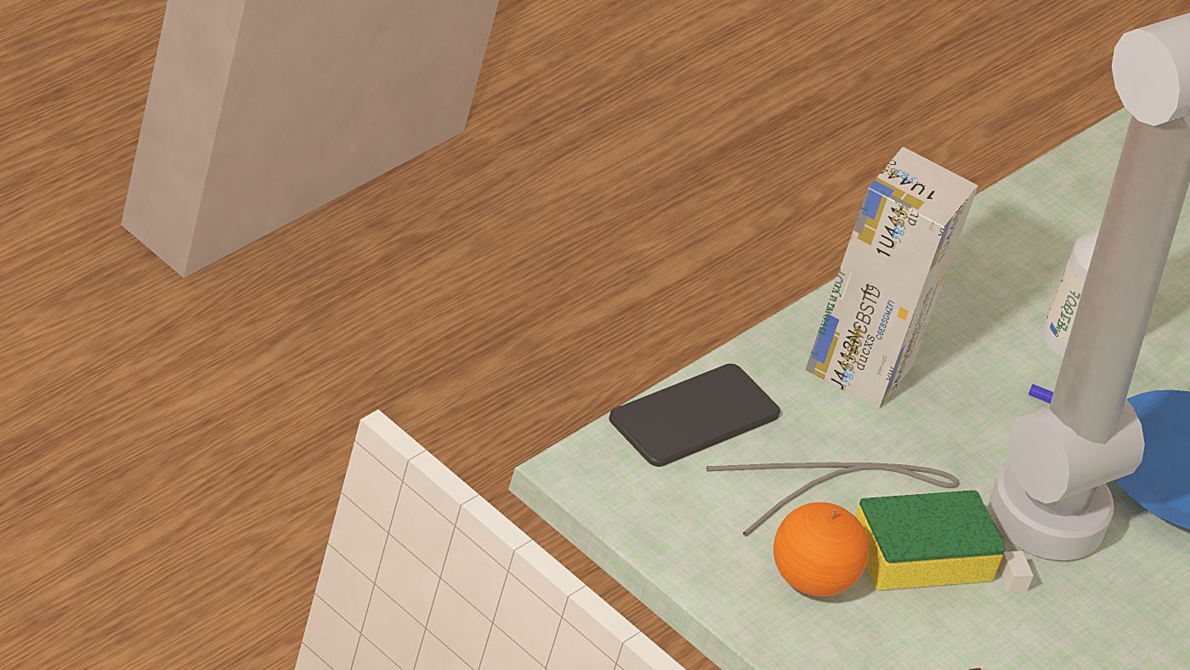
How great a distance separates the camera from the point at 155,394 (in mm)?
5316

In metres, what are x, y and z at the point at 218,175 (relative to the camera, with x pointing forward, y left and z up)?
(5.373, 0.413, 0.175)

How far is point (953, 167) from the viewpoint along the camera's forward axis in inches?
232.44

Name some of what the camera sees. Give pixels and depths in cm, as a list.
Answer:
- phone (694, 414): 413.5 cm
- block (1015, 571): 406.5 cm

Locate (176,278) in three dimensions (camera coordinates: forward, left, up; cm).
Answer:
(545.8, 46.7, 6.3)

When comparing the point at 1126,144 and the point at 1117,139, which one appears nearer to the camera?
the point at 1126,144

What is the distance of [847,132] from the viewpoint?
5908 millimetres

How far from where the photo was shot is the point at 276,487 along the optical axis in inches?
206.82

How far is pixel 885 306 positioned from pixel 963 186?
12.3cm

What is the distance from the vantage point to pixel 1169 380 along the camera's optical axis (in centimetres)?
431.5

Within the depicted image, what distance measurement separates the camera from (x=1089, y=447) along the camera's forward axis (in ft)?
13.28

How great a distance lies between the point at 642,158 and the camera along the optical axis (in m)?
5.79

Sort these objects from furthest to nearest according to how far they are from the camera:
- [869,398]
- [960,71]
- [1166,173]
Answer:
[960,71] > [869,398] > [1166,173]

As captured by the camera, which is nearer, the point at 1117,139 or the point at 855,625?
the point at 855,625

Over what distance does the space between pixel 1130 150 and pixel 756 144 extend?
1.98 metres

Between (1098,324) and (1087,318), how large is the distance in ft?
0.04

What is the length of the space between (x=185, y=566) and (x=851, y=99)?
1.22 m

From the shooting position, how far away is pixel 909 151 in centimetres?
412.3
